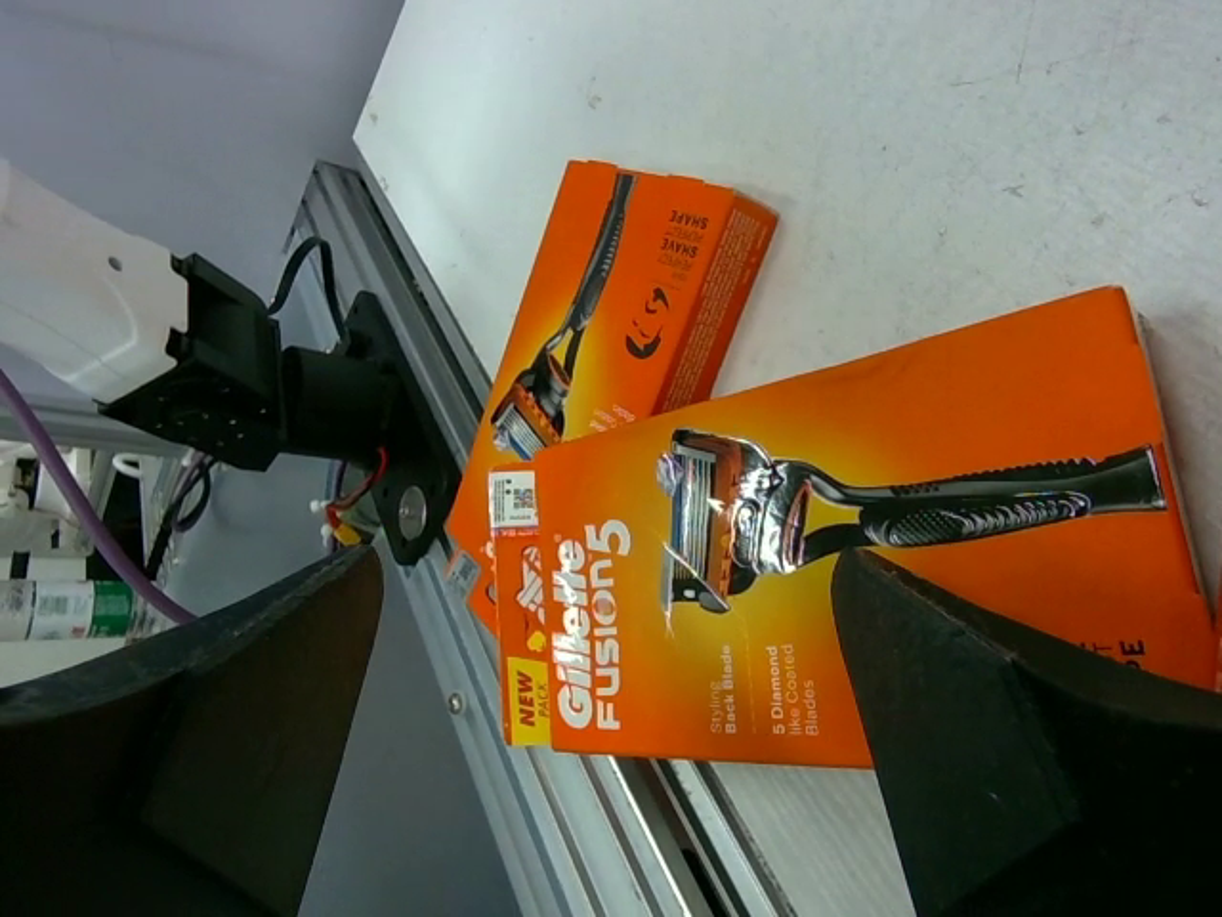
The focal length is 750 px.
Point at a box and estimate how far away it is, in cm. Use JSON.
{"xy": [990, 453], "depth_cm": 16.8}
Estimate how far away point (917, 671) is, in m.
0.106
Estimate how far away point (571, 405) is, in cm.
29.2
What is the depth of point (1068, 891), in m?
0.073
